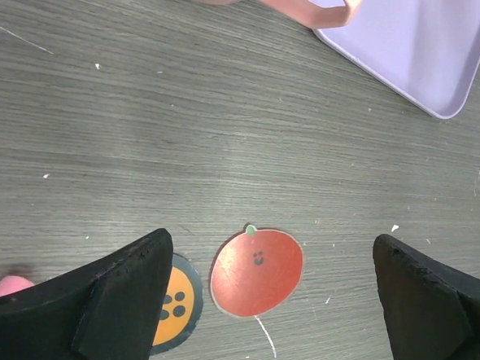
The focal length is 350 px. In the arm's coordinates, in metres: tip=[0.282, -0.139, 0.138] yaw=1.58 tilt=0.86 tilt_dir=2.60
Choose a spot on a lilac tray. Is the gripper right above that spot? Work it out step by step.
Lilac tray: at (414, 41)
Going straight down, the gripper lands at: (183, 197)
Gap right in the picture ≈ 0.221 m
Gap up in the picture ≈ 0.133 m
Picture right, in the arm's axes = (cos(yaw), sin(yaw)) = (cos(1.58), sin(1.58)) = (-0.009, 1.000)
Picture up, in the arm's axes = (-sin(yaw), cos(yaw)) = (-1.000, -0.009)
Move = gap right · picture right + gap up · picture up = 0.221 · (-0.009, 1.000) + 0.133 · (-1.000, -0.009) = (-0.135, 0.220) m
New position = tip + move = (0.282, -0.139) + (-0.135, 0.220) = (0.147, 0.081) m
Length of the move = √((-0.135)² + 0.220²) = 0.258 m
Lined up (within 0.02 m)? 0.258 ≥ 0.02, so no
